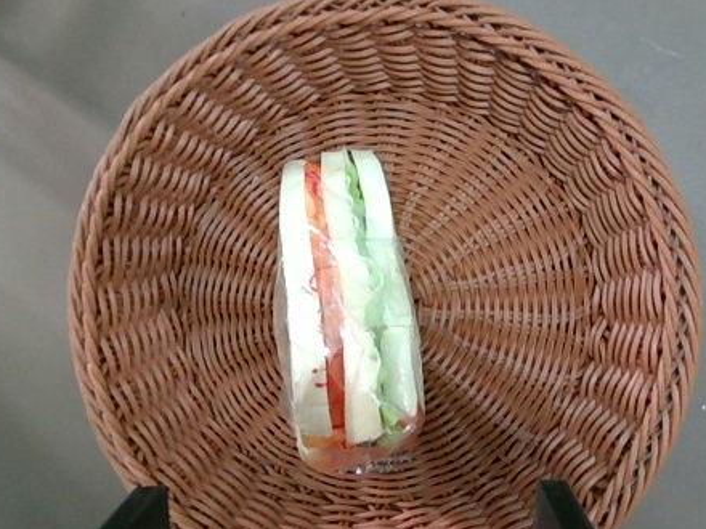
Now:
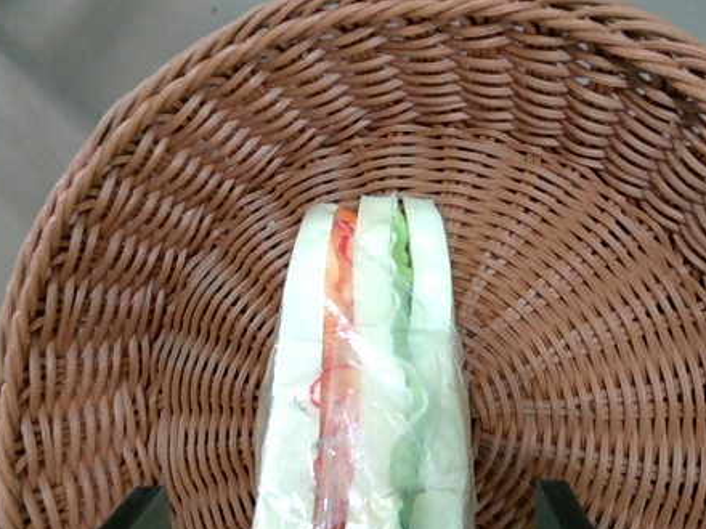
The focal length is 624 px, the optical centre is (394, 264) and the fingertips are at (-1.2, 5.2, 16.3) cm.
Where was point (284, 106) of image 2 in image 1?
[256, 91]
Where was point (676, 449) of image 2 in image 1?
[553, 302]
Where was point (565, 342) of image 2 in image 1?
[473, 238]
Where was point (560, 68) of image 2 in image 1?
[450, 49]
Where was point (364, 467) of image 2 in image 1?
[349, 319]
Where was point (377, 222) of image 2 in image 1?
[335, 170]
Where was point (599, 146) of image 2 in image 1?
[484, 100]
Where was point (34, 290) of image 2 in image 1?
[95, 245]
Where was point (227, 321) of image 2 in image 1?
[233, 253]
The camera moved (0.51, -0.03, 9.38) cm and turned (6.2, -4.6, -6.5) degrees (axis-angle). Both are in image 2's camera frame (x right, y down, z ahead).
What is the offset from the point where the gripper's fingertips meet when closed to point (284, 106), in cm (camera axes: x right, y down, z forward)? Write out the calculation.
In image 1: (256, 91)
Lens distortion: small
With the camera's turn undone = (256, 91) rotated by (-6.2, 4.6, 6.5) degrees = (326, 152)
Shift in y = 152 − 106 = 46 px
Pixels from centre = 152 − 264 = -112 px
Depth = (focal length × move down − pixels from centre × move ahead) ÷ shift = (624 × (-0.03) − (-112) × 9.38) ÷ 46 = (-18.72 − (-1050.56)) ÷ 46 = 1031.84 ÷ 46 = 22.4 cm
Right of the camera = (x − centre x) × depth ÷ focal length = (284 − 394) × 22.4 ÷ 624 = -3.9 cm
Down from the camera = (y − centre y) × depth ÷ focal length = (106 − 264) × 22.4 ÷ 624 = -5.7 cm
From the fingertips = (right, down, depth) − fingertips = (-3.9, -5.7, 22.4) − (-1.2, 5.2, 16.3) = (-2.7, -10.9, 6.1) cm
Would closing now pinch that exact spot? no
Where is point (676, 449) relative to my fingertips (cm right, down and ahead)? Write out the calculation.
In image 1: (553, 302)
Lens distortion: small
With the camera's turn undone = (553, 302) rotated by (-6.2, 4.6, 6.5) degrees = (601, 394)
Shift in x = 601 − 676 = -75 px
Pixels from centre = 601 − 394 = 207 px
Depth = (focal length × move right − pixels from centre × move ahead) ÷ shift = (624 × 0.51 − 207 × 9.38) ÷ (-75) = (318.24 − 1941.66) ÷ (-75) = -1623.42 ÷ (-75) = 21.6 cm
Right of the camera = (x − centre x) × depth ÷ focal length = (676 − 394) × 21.6 ÷ 624 = 9.8 cm
Down from the camera = (y − centre y) × depth ÷ focal length = (449 − 264) × 21.6 ÷ 624 = 6.4 cm
From the fingertips = (right, down, depth) − fingertips = (9.8, 6.4, 21.6) − (-1.2, 5.2, 16.3) = (11.0, 1.2, 5.3) cm
Would closing now pinch that exact spot? no
